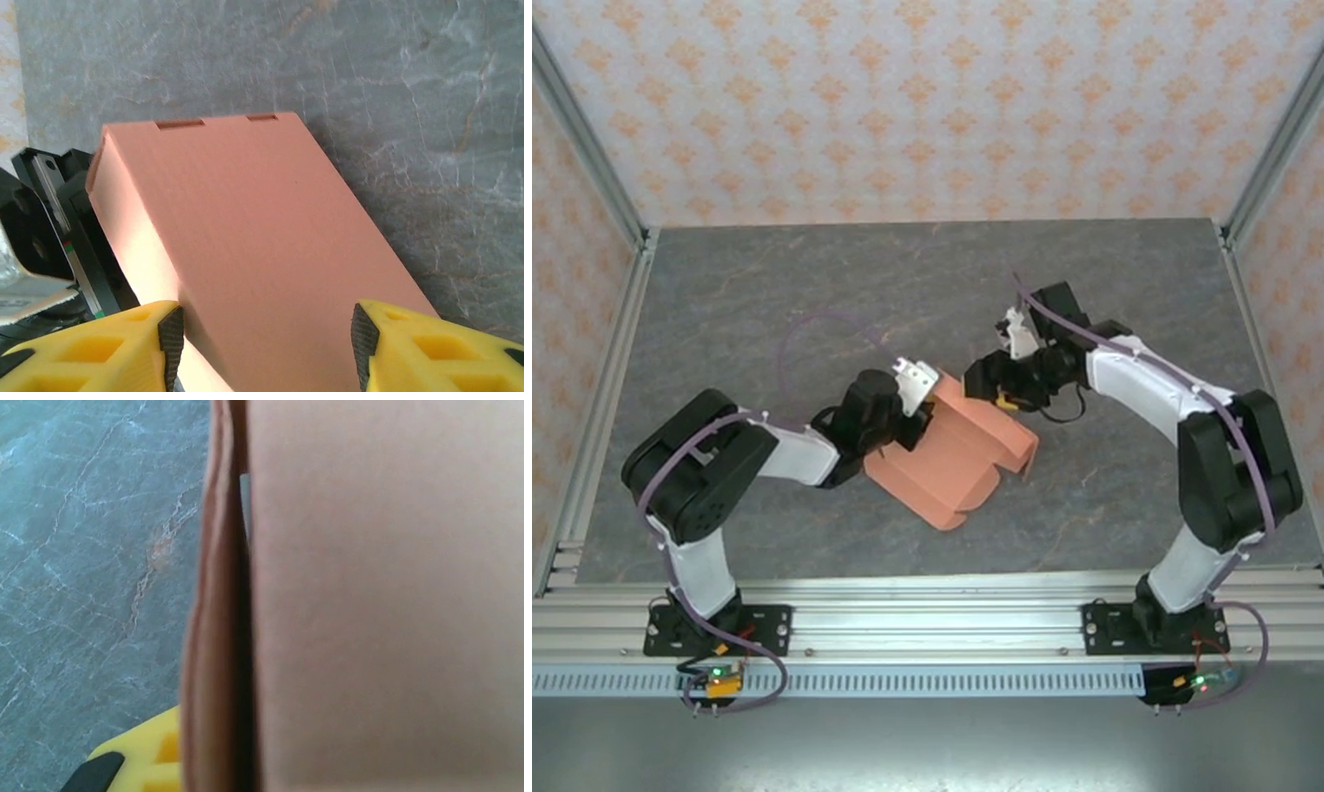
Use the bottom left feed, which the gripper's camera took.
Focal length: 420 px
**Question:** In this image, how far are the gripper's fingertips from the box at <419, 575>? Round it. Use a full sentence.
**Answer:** From the fingertips, the distance to the box at <419, 575> comes to 0.05 m.

